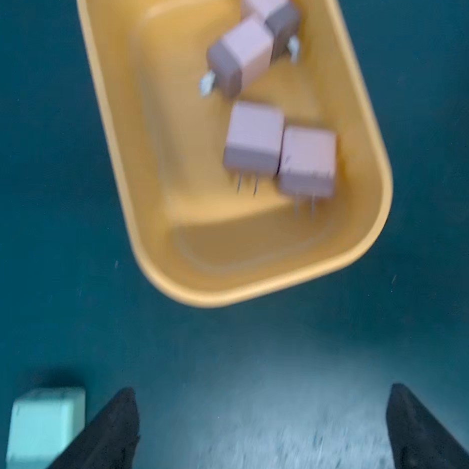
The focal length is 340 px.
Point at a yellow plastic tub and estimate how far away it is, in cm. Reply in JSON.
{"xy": [223, 247], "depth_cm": 26.1}
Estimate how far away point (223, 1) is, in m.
0.287
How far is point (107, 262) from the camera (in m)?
0.260
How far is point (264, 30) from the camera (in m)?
0.244
